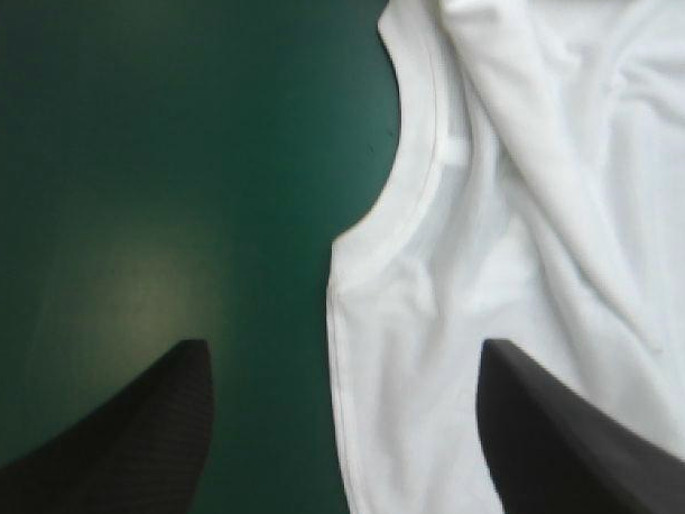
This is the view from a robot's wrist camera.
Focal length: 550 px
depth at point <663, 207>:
11 inches
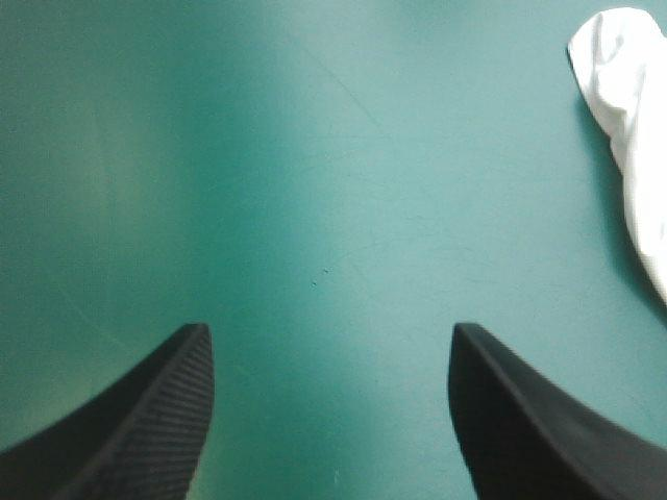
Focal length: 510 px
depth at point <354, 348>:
15 inches
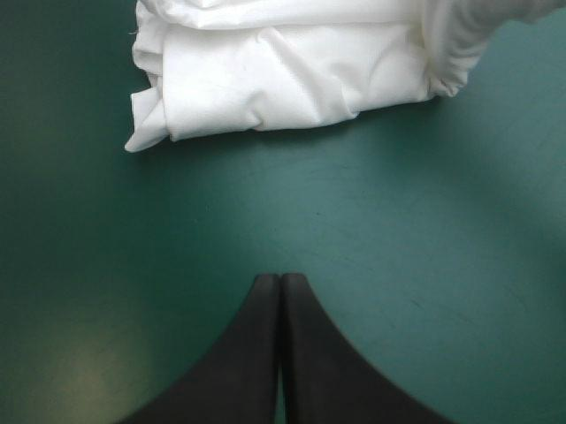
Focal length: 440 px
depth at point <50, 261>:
13 inches
